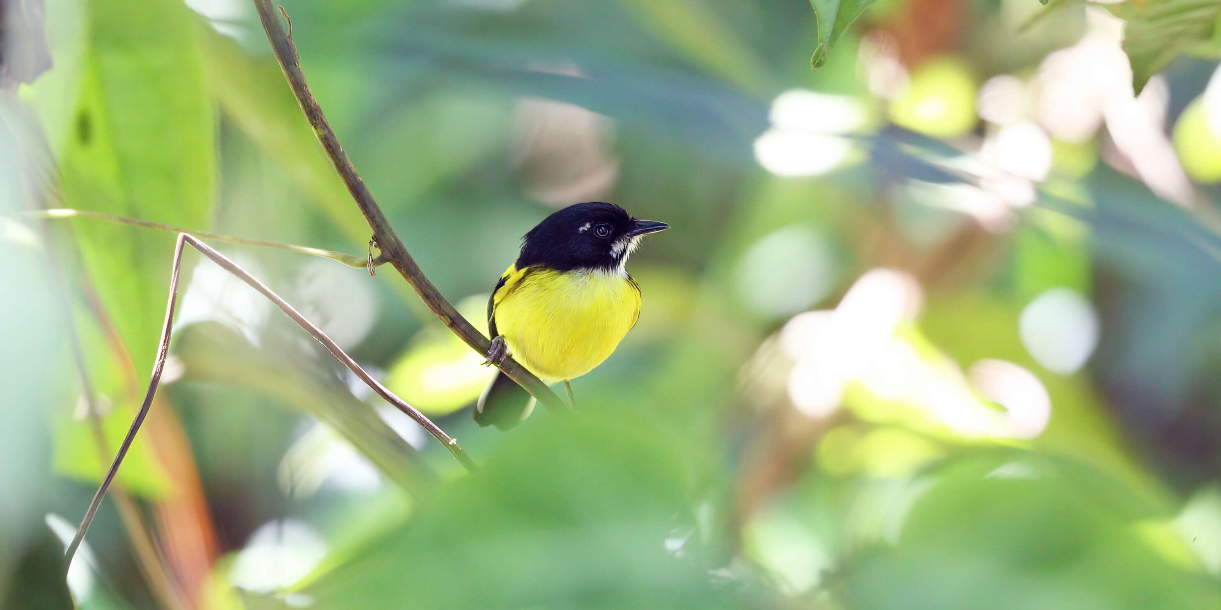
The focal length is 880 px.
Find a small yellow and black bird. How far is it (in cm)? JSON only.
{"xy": [563, 302], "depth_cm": 19.3}
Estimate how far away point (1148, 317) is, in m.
0.289
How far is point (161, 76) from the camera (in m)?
0.193
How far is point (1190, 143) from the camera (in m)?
0.287
